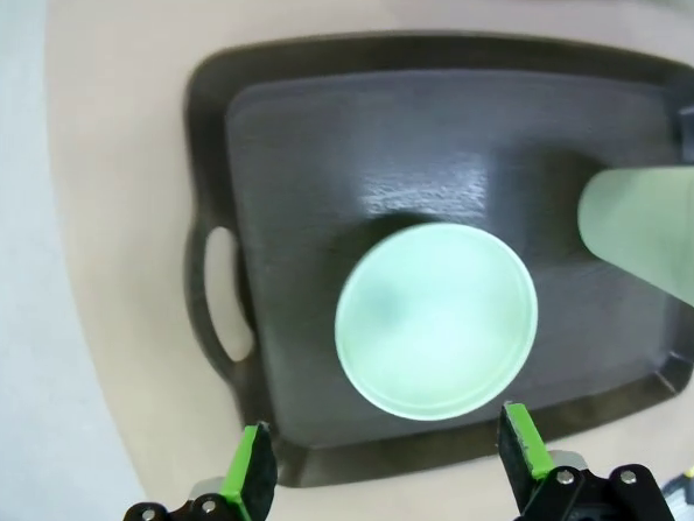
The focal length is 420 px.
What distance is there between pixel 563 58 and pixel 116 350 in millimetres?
374

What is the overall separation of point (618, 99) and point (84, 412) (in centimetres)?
156.4

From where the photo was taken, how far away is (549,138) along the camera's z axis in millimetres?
258

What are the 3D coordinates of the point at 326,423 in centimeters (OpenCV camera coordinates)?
(-1.6, 11.8, 29.2)

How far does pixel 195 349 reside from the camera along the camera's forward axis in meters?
0.277

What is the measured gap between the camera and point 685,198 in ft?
0.530

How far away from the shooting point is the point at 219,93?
0.233 metres

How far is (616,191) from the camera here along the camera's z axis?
0.743 feet

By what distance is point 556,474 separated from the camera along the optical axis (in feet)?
0.290

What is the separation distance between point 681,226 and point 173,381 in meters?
0.331

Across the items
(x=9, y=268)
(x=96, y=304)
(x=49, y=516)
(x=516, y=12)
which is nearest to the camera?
(x=516, y=12)

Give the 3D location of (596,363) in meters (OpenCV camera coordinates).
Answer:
(0.203, 0.083, 0.296)

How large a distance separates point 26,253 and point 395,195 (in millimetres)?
1282

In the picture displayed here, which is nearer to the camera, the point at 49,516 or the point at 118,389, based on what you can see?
the point at 118,389

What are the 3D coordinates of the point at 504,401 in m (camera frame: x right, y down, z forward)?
(0.120, 0.108, 0.297)

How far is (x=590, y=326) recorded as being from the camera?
288 mm

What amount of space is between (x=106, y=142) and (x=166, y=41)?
7.7cm

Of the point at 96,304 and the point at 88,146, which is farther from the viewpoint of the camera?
the point at 96,304

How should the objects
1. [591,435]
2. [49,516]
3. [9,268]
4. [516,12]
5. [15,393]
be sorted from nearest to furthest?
[516,12] → [591,435] → [9,268] → [15,393] → [49,516]

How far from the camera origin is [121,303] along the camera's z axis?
0.266 m

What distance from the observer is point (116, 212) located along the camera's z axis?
0.253m

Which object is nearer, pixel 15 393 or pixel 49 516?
pixel 15 393

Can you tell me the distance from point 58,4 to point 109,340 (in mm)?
254
